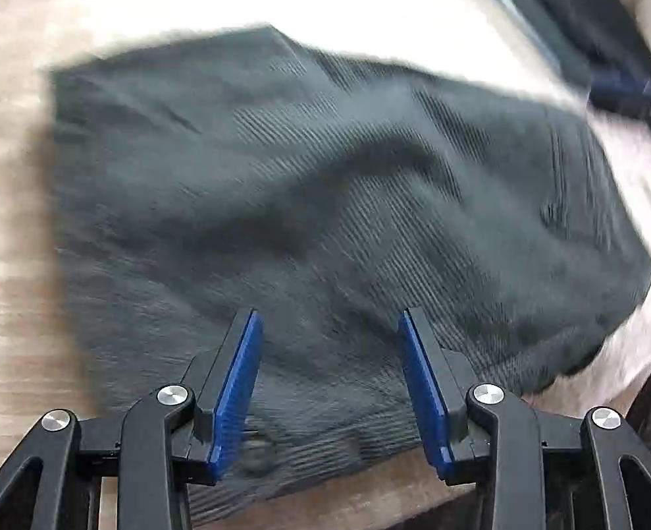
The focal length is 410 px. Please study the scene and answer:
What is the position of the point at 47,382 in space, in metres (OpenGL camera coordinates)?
(-0.135, -0.062, -0.159)

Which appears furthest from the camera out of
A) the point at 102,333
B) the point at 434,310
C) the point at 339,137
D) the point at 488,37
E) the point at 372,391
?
the point at 488,37

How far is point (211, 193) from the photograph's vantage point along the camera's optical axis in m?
0.209

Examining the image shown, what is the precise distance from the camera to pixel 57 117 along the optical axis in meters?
0.180

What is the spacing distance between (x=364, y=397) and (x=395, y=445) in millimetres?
28

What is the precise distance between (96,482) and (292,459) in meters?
0.111

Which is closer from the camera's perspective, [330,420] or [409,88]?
[330,420]

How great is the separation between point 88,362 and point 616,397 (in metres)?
0.364

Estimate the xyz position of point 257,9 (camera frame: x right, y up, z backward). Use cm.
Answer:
(-5.9, 21.3, -29.1)

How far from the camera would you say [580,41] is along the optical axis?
0.372 metres

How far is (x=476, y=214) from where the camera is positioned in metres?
0.250

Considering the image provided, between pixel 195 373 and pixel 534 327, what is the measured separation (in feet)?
0.672

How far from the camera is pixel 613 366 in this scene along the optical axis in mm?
265

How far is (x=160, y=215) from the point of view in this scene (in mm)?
197

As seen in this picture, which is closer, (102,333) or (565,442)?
(565,442)

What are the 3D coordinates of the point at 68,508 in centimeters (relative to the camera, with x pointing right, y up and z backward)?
(-4.5, -4.5, -5.2)

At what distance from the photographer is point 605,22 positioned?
39.0cm

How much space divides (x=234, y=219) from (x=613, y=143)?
1.570 feet

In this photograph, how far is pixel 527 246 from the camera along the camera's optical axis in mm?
253

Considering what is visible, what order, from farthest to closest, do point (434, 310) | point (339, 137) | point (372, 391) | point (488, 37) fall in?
point (488, 37), point (339, 137), point (434, 310), point (372, 391)

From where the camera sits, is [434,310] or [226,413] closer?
[226,413]

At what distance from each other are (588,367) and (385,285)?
18.6 centimetres

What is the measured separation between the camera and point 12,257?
0.172 m
